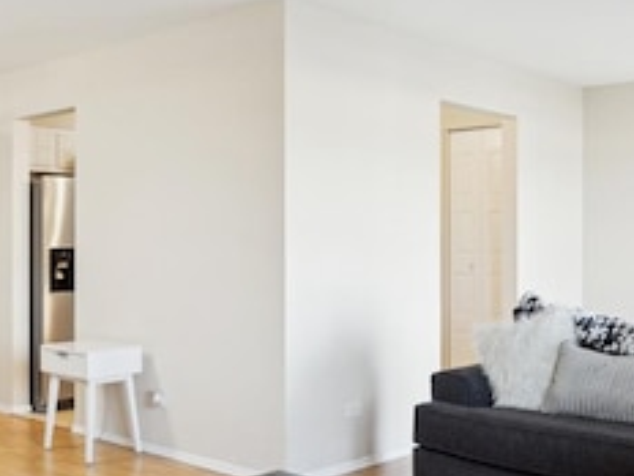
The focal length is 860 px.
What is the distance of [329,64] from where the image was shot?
4.67m

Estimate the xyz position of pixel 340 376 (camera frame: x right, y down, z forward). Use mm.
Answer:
(128, 760, 4716)

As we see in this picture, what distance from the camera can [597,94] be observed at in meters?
7.05

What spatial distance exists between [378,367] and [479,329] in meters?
1.04

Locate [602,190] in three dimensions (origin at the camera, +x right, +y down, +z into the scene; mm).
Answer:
(2324, -387, 6987)

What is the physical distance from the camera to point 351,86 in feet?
15.8

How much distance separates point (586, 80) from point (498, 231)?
1.37m

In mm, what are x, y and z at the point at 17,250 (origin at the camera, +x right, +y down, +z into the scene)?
(-2203, 92, 6335)

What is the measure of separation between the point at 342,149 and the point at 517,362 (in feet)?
5.10

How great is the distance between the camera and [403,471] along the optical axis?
4.75 meters

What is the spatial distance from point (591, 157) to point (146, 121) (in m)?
3.76

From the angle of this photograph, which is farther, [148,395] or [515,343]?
[148,395]

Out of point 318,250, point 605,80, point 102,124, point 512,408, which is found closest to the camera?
point 512,408

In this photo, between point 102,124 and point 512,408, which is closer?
point 512,408

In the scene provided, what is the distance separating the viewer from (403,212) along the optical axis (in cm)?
511

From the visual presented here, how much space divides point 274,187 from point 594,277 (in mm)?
3624

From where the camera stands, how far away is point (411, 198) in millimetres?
5174

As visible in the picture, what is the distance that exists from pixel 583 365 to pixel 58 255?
3.97 meters

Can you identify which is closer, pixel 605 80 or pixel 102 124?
pixel 102 124

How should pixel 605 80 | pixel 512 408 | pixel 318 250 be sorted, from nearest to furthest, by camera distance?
pixel 512 408 → pixel 318 250 → pixel 605 80

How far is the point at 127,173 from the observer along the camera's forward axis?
5374 mm

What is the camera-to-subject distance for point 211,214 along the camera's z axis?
15.8 feet

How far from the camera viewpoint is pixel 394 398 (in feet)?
16.6
